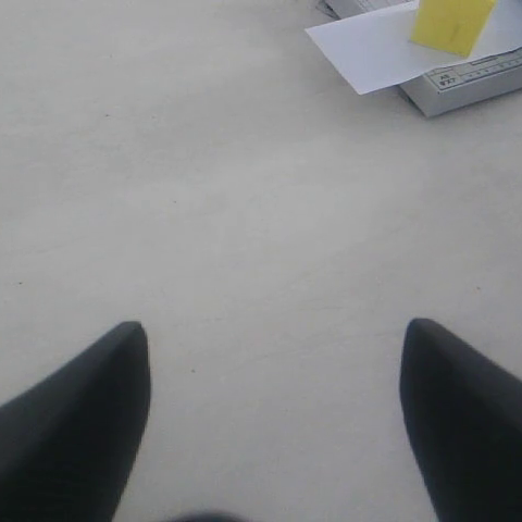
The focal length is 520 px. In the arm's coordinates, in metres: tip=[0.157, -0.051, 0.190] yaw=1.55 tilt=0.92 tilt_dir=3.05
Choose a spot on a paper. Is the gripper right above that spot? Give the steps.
Paper: pixel (369, 48)
Where the gripper would land: (220, 489)
Offset right in the picture ≈ 0.115 m
Offset up in the picture ≈ 0.381 m
Picture right, in the arm's axes = (cos(yaw), sin(yaw)) = (cos(1.55), sin(1.55)) = (0.021, 1.000)
Picture up, in the arm's axes = (-sin(yaw), cos(yaw)) = (-1.000, 0.021)
Move = offset right * picture right + offset up * picture up = 0.115 * (0.021, 1.000) + 0.381 * (-1.000, 0.021) = (-0.379, 0.123) m
Goal = tip + move = (0.157, -0.051) + (-0.379, 0.123) = (-0.222, 0.072) m
Length of the move = sqrt((-0.379)^2 + 0.123^2) = 0.398 m
Lined up (within 0.02 m)? 0.398 >= 0.02, so no
